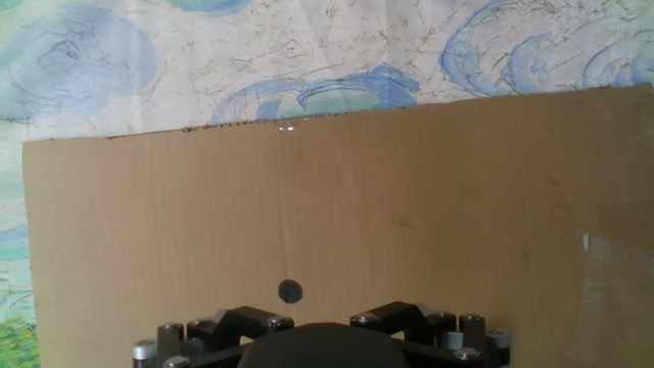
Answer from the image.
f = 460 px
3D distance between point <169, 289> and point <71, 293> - 9 cm
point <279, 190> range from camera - 42 cm
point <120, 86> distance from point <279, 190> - 17 cm
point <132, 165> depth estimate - 42 cm
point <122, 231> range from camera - 42 cm
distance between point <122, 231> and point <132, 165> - 6 cm
